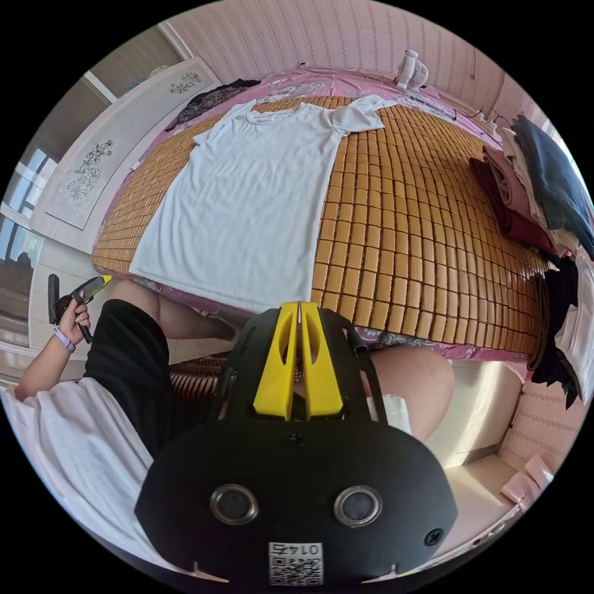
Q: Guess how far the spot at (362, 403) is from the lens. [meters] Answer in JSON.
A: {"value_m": 0.058}
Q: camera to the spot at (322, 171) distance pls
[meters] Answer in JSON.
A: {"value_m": 0.266}
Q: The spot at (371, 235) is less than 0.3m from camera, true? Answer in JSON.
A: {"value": true}
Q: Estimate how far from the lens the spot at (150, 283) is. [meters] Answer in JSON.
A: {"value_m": 0.332}
